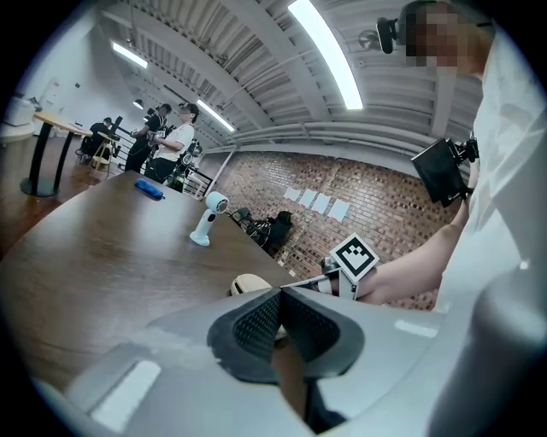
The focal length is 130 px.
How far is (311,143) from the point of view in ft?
7.76

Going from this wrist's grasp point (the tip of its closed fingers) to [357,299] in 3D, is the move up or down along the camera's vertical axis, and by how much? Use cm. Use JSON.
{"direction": "down", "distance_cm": 8.1}

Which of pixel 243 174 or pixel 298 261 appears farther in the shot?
pixel 243 174

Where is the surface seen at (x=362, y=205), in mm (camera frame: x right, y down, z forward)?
(1107, -197, 1474)

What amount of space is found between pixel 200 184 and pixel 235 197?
1306mm

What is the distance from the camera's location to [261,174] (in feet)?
9.69

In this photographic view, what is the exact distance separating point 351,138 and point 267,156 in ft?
6.67

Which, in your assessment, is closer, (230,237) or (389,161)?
(230,237)

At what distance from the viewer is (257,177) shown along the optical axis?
117.12 inches

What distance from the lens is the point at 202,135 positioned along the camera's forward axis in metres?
4.17

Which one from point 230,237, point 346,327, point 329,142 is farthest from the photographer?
point 329,142

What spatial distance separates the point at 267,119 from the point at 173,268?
358.1 cm

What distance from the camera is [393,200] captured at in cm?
125.7

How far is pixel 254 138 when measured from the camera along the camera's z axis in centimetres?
324.6

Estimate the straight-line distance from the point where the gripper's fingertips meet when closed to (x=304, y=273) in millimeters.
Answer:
1694

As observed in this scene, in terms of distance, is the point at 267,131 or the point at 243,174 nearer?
the point at 267,131

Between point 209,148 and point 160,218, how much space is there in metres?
5.78

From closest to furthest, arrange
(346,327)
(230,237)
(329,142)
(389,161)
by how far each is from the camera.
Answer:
(346,327) < (230,237) < (389,161) < (329,142)

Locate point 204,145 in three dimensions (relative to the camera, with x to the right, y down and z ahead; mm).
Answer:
(-2961, -3107, 4487)

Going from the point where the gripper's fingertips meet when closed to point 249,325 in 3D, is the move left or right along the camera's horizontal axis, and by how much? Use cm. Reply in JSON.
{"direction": "left", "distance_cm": 2.3}

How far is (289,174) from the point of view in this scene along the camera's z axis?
241.1 cm

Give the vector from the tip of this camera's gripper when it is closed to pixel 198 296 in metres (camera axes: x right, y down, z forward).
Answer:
(-0.157, 0.093, 0.095)

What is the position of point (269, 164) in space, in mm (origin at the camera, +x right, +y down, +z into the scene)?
(-162, -1338, 2909)

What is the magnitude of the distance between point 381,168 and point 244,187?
9.326 ft

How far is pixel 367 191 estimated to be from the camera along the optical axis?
1.49 meters

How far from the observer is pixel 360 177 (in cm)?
160.1

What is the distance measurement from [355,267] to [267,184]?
2.66m
